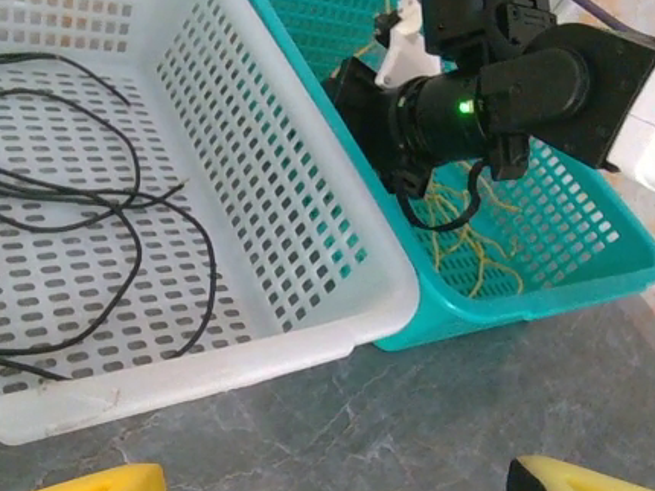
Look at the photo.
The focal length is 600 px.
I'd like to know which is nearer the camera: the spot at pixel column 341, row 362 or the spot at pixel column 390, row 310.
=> the spot at pixel column 390, row 310
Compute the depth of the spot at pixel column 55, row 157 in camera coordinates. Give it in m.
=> I'd estimate 0.386 m.
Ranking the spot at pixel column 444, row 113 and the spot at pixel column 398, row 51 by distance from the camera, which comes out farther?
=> I'd go with the spot at pixel column 398, row 51.
